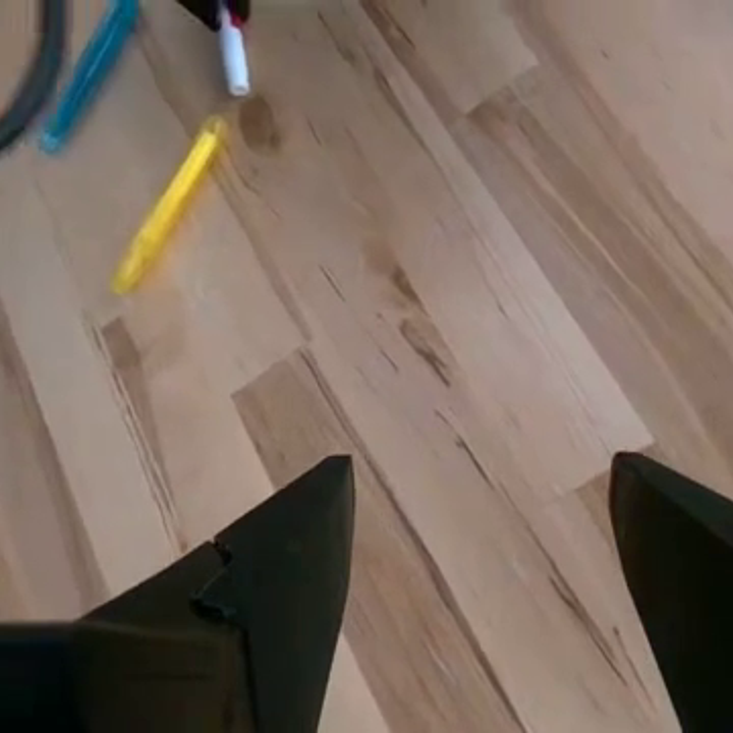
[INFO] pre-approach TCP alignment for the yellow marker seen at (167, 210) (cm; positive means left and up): 12.5, 1.8
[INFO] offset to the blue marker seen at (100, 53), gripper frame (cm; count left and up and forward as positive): 16.9, 8.6, 25.3
